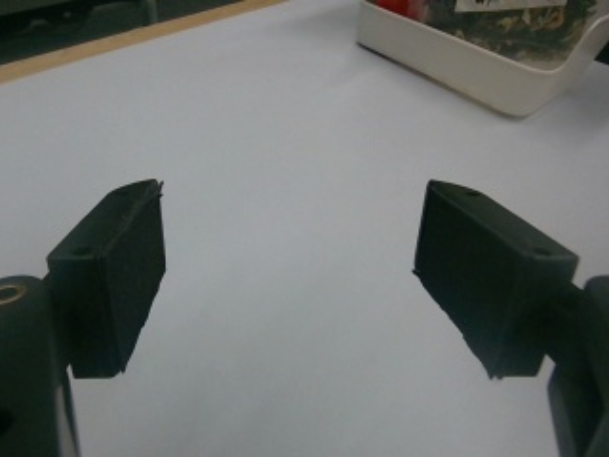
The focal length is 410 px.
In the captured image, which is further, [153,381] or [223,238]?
[223,238]

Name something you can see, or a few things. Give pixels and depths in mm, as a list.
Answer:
- bin (491, 73): 398 mm

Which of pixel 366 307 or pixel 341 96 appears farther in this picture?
pixel 341 96

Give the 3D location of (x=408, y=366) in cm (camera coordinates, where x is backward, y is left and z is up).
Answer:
(-22.4, -5.4, -7.3)

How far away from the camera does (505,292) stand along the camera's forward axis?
0.080 meters

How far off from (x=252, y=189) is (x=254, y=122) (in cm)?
8.5

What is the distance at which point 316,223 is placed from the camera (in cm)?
28.5

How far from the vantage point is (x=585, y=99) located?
46.5 centimetres

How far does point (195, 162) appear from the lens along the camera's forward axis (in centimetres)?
31.0

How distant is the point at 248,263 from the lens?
25.4 cm

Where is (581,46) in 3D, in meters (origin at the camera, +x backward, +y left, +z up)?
(-0.372, -0.234, 0.155)

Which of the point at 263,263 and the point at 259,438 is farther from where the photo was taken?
the point at 263,263

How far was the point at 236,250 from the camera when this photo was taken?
0.852ft

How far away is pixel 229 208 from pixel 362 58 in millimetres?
282

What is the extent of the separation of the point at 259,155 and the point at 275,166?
0.058ft

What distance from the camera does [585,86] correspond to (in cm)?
48.6

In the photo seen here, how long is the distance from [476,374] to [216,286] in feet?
0.492

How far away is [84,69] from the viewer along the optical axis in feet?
1.258
